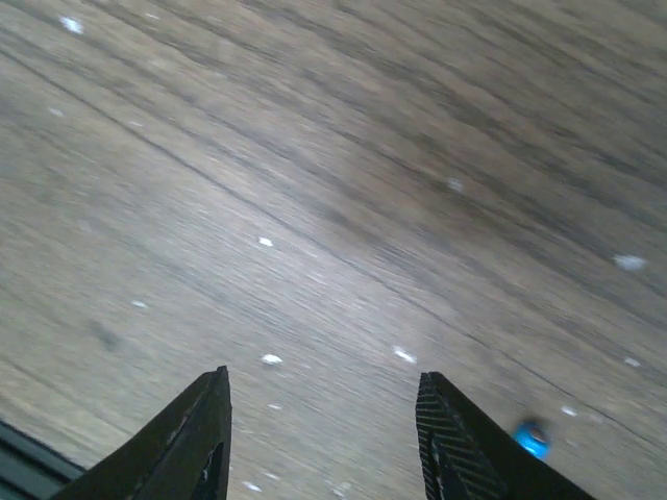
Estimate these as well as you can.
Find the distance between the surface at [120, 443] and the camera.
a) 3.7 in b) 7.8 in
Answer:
b
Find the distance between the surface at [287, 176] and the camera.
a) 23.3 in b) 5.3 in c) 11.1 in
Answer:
b
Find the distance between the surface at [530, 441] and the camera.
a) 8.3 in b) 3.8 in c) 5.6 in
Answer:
c
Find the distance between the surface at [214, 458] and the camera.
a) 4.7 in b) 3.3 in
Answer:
b
